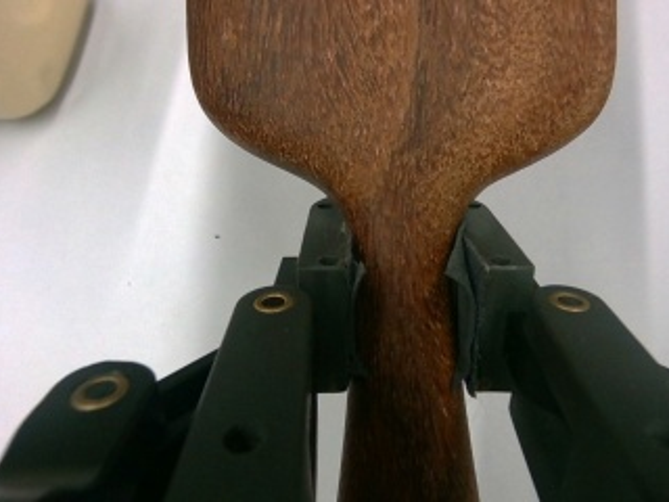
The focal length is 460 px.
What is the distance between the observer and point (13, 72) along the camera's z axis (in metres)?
0.182

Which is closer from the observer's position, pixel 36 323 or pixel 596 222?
pixel 596 222

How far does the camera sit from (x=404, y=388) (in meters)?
0.084

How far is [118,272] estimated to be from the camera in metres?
0.182

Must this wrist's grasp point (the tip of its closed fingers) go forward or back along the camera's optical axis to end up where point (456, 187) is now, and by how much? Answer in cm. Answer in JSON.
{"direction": "back", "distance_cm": 2.0}

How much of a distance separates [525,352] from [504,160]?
0.122ft

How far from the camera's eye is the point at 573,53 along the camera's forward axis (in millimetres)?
82

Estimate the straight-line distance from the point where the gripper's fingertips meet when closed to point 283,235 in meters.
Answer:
0.072

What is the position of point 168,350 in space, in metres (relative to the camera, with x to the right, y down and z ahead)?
(-0.060, 0.036, 0.169)

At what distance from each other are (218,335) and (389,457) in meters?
0.100

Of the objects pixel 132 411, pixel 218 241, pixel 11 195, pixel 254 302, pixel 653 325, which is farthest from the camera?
pixel 11 195

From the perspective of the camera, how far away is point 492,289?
76 mm

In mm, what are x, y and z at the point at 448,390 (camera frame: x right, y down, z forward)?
(22, 26, 84)

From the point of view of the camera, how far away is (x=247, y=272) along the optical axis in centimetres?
17.1

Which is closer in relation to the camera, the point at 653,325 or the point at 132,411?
the point at 132,411

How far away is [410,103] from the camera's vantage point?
0.085m

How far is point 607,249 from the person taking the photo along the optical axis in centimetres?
14.6

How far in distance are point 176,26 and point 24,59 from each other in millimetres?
61

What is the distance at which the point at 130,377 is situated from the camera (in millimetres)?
66

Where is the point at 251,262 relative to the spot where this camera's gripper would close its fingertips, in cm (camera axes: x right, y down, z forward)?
(-4.2, 0.9, 6.5)

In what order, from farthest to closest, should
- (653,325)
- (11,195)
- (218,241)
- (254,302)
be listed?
1. (11,195)
2. (218,241)
3. (653,325)
4. (254,302)

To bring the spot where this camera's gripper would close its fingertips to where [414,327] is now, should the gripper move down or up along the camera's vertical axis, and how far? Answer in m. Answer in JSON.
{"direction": "down", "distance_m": 0.019}

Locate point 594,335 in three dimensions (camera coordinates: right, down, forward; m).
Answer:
(0.039, 0.013, 0.065)

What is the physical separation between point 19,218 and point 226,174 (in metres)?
0.091

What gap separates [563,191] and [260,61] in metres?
0.118

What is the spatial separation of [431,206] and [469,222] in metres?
0.012

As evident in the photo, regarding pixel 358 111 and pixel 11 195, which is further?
pixel 11 195
